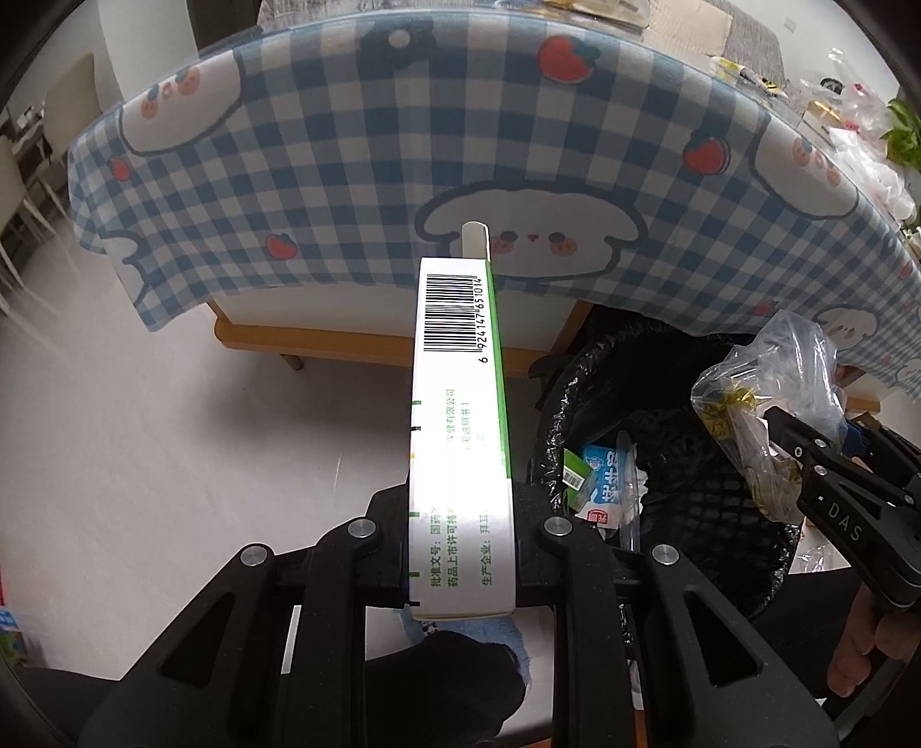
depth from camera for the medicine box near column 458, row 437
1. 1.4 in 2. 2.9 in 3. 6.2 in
2
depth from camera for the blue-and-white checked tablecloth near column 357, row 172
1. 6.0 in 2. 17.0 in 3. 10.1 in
1
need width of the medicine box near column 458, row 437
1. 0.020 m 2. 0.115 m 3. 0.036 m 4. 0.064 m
1
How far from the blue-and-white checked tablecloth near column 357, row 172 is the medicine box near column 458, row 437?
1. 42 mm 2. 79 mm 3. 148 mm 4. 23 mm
3
